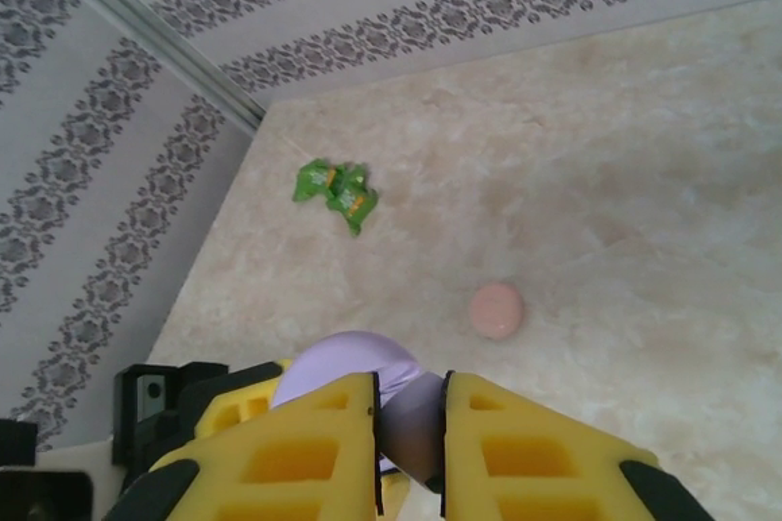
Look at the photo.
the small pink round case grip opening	4.8 centimetres
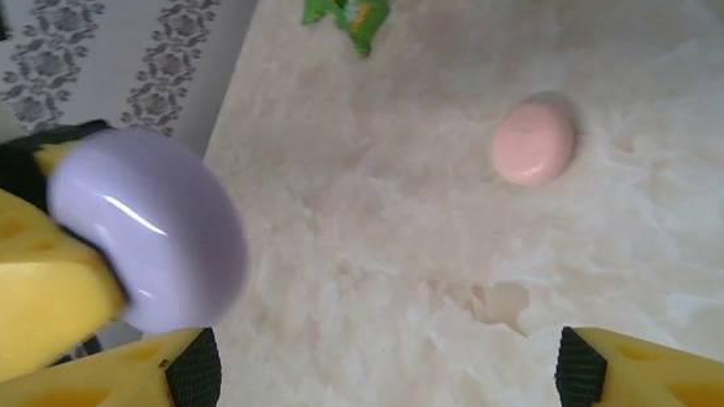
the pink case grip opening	4.8 centimetres
